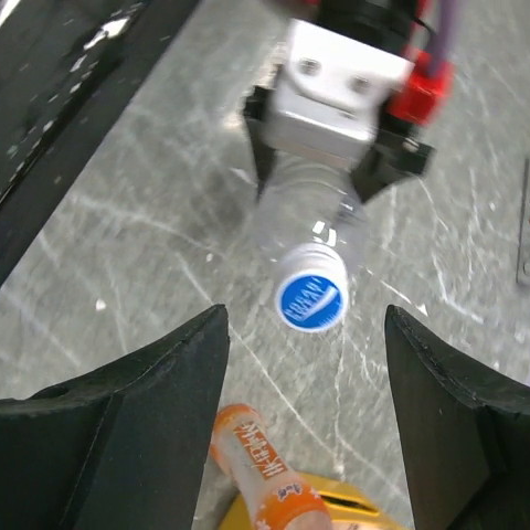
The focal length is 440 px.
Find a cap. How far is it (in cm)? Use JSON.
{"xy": [314, 282], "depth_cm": 16.8}
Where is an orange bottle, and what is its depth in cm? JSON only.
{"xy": [282, 501], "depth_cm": 32.9}
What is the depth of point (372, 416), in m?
0.572
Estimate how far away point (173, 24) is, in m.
0.379
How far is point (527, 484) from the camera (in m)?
0.051
